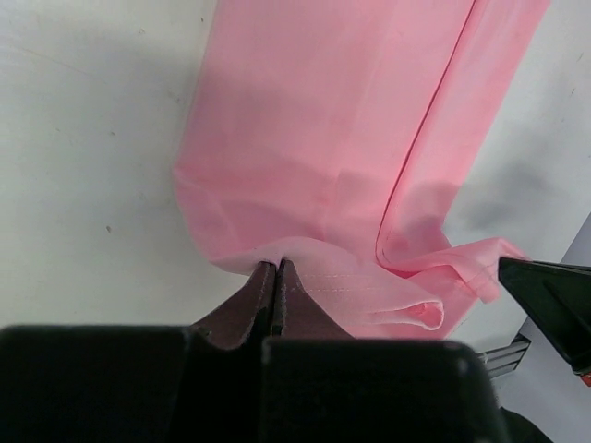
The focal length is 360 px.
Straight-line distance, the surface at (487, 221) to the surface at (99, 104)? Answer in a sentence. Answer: Going straight from the surface at (487, 221) to the surface at (99, 104) covers 0.393 metres.
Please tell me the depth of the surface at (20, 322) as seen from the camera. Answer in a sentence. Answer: The distance from the camera to the surface at (20, 322) is 0.187 metres.
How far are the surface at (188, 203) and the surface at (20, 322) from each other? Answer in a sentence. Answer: The actual distance between the surface at (188, 203) and the surface at (20, 322) is close to 0.106 metres.
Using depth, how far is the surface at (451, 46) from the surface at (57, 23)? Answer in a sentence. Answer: The surface at (451, 46) and the surface at (57, 23) sit about 0.244 metres from each other.
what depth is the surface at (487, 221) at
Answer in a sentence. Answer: By my estimate, the surface at (487, 221) is 0.404 metres from the camera.
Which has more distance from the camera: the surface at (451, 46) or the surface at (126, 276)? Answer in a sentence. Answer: Out of the surface at (126, 276) and the surface at (451, 46), the one further from the camera is the surface at (451, 46).
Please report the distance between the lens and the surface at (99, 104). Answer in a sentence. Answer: The surface at (99, 104) has a depth from the camera of 0.164 metres.
